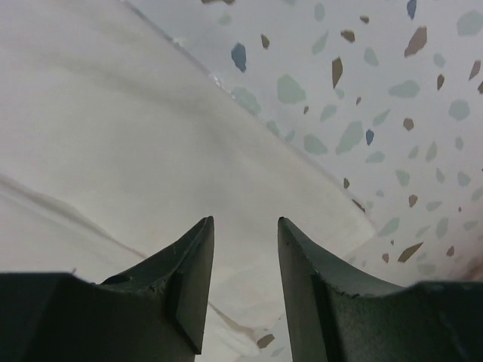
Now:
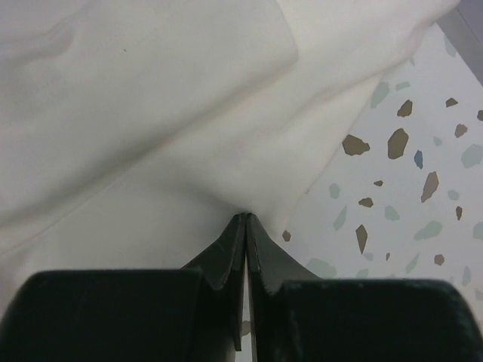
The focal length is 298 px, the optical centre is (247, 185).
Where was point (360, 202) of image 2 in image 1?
[342, 33]
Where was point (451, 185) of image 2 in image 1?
[439, 48]
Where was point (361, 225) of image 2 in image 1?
[339, 58]
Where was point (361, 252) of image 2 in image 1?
[334, 86]
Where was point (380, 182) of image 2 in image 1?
[366, 19]
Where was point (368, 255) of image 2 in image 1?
[339, 91]
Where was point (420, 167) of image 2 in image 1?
[411, 17]
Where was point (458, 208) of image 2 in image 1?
[440, 76]
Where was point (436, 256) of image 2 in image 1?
[406, 120]
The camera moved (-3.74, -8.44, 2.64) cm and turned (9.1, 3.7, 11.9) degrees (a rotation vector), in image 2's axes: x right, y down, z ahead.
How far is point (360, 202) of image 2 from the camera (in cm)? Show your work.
Same point in image 1: (342, 33)
Lens distortion: small
With the camera's turn undone = (342, 33) rotated by (-9.1, -3.7, -11.9) degrees = (290, 77)
Disparity in y = 77 − 202 = -125 px
Pixels from centre = 77 − 185 = -108 px
Depth = (focal length × move down − pixels from centre × move ahead) ÷ disparity = (298 × (-8.44) − (-108) × 2.64) ÷ (-125) = (-2515.12 − (-285.12)) ÷ (-125) = -2230 ÷ (-125) = 17.8 cm
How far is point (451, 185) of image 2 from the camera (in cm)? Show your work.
Same point in image 1: (439, 48)
Lens distortion: small
With the camera's turn undone = (439, 48) rotated by (-9.1, -3.7, -11.9) degrees = (378, 75)
Disparity in y = 75 − 185 = -110 px
Pixels from centre = 75 − 185 = -110 px
Depth = (focal length × move down − pixels from centre × move ahead) ÷ disparity = (298 × (-8.44) − (-110) × 2.64) ÷ (-110) = (-2515.12 − (-290.4)) ÷ (-110) = -2224.72 ÷ (-110) = 20.2 cm
